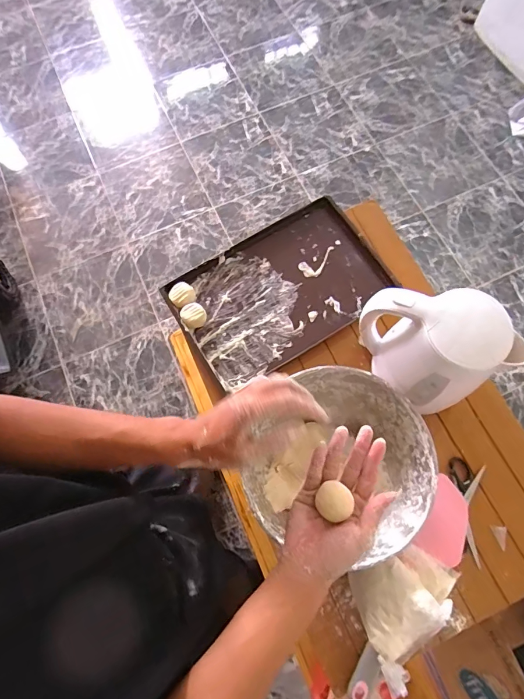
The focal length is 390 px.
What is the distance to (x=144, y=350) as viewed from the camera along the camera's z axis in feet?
4.818

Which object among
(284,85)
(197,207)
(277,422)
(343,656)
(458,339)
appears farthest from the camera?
(284,85)

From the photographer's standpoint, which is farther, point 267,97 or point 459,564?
point 267,97

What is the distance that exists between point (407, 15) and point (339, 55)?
1.442 ft

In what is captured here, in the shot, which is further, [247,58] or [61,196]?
[247,58]

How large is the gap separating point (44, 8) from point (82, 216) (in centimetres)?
129.3

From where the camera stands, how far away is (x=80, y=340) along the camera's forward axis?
1520 mm

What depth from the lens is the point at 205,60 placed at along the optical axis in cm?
196.5

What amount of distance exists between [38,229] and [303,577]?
167.6 centimetres

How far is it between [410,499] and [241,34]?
88.90 inches

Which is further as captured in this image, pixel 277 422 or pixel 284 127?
pixel 284 127

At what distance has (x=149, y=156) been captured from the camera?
1.734m

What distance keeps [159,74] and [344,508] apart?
223.7 cm

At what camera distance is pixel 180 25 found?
193.0 centimetres

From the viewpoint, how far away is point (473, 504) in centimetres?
59.8

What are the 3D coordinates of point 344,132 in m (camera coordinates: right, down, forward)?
(0.368, -0.961, 1.744)

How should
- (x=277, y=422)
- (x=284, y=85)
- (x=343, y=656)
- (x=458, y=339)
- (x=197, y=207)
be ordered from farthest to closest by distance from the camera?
(x=284, y=85)
(x=197, y=207)
(x=343, y=656)
(x=458, y=339)
(x=277, y=422)

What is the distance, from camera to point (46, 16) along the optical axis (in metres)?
2.039

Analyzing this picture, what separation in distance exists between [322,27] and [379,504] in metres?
2.319

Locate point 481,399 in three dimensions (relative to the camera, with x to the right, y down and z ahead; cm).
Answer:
(36.7, 8.4, 65.7)

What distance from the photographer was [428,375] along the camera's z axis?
0.502m

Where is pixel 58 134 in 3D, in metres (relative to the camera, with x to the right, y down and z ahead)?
(-0.901, -0.952, 1.743)

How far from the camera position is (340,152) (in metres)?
1.719
